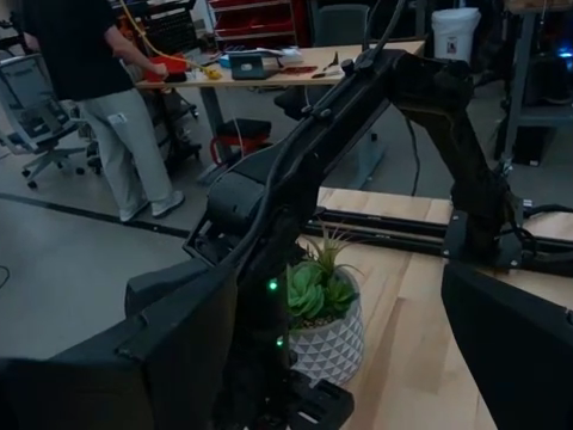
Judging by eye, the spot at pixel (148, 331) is three inches from the camera.
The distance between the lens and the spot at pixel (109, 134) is ninety-eight inches.
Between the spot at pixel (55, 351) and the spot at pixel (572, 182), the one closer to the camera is the spot at pixel (55, 351).
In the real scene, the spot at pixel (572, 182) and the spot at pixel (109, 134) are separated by one hundred thirteen inches, point to point.
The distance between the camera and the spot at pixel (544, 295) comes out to twenty-three inches.
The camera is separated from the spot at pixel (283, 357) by thirteen inches.
